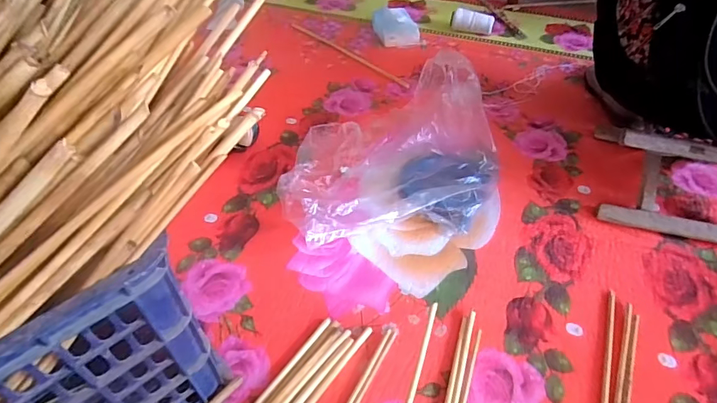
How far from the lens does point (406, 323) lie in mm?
615

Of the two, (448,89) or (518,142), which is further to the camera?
(518,142)

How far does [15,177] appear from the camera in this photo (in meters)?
0.277

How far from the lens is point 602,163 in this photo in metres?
0.834

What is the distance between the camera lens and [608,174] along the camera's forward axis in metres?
0.814

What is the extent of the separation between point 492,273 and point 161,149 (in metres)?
0.504

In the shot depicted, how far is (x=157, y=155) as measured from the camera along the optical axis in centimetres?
32.5

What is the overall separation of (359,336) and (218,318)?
197mm

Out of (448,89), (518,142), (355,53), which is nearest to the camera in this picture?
(448,89)

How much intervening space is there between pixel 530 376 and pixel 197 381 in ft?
1.306

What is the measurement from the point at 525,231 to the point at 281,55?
0.760 meters

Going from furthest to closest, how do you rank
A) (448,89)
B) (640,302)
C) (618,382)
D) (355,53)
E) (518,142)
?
(355,53) > (518,142) > (448,89) > (640,302) > (618,382)

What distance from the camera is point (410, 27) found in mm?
1167

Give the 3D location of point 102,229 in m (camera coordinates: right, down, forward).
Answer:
(-0.180, 0.019, 0.320)

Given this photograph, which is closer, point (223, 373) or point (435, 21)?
point (223, 373)

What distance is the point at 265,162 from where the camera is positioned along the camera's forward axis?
33.29 inches

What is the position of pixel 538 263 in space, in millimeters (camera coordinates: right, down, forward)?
(276, 94, 676)

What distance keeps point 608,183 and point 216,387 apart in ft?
2.372

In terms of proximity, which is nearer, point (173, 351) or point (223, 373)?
point (173, 351)

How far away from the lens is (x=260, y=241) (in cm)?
71.5

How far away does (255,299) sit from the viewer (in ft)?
2.115

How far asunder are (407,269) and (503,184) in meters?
0.255

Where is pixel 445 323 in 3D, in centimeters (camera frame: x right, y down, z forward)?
(12.1, 16.8, 61.3)
